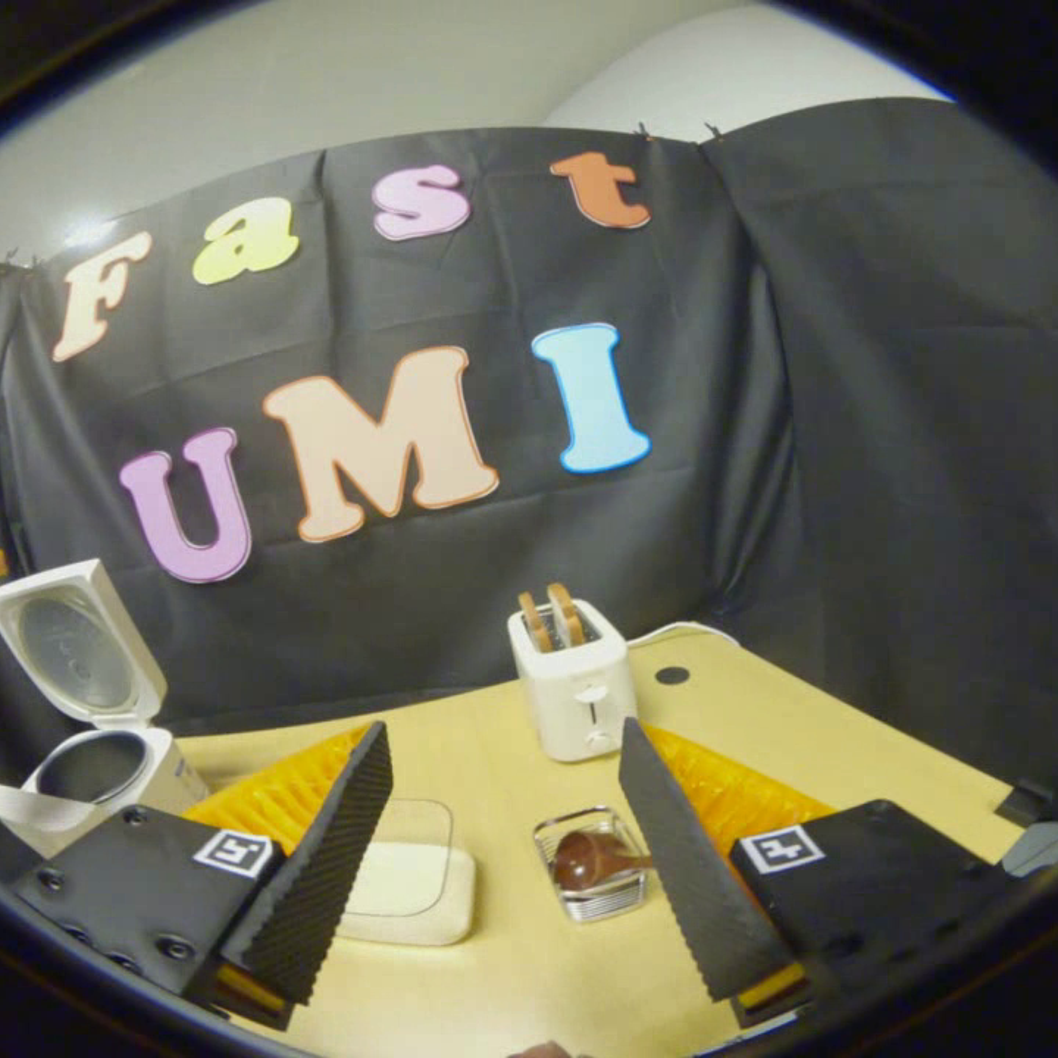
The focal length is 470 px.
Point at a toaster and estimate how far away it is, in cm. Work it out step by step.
Position in the image: (573, 684)
Edges: (525, 687), (626, 655)
Size in pixels = sqrt((626 - 525)^2 + (687 - 655)^2) = 106 px
Real size: about 12.4 cm
Depth = focal length * real size / size in pixels = 470 * 12.4 / 106 = 55.0 cm
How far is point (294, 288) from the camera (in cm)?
69.7
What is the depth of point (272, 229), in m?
0.66
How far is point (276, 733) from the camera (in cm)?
67.9
